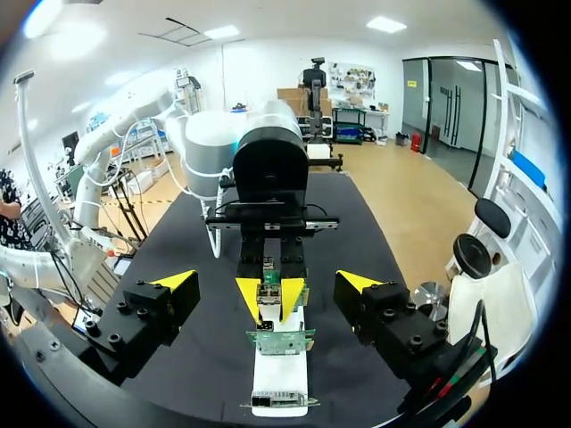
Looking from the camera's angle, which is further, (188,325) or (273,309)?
(188,325)

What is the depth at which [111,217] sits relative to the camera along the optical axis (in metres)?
2.03

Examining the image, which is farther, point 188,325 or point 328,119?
point 328,119

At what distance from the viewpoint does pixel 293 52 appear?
269.8cm

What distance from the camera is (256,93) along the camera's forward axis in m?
3.16

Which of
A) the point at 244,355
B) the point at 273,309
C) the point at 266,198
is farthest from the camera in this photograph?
the point at 244,355

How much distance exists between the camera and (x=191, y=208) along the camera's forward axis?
0.60 meters

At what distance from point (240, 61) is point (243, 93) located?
702 millimetres

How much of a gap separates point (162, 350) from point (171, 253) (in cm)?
26.2

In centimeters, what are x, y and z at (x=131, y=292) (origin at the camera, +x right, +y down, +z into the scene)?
(-6.4, 3.8, 6.1)

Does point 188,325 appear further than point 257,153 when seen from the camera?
Yes

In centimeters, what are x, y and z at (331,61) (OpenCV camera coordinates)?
(116.6, -295.1, 281.9)

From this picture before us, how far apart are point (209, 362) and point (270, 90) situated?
3860mm

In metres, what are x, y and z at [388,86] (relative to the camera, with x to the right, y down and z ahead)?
(2.617, -2.763, 3.028)

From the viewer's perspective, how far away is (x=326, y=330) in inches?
10.27

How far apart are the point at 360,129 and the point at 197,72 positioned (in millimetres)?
3524

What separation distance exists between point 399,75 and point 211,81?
420.6cm

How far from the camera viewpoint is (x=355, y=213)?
512 mm

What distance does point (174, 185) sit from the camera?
2590 mm

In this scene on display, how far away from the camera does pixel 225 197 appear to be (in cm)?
64.2

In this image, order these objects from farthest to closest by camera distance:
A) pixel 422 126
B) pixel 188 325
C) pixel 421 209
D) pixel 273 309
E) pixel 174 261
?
pixel 422 126, pixel 421 209, pixel 174 261, pixel 188 325, pixel 273 309

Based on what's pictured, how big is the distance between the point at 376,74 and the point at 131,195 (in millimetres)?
5412

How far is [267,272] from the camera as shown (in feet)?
0.69
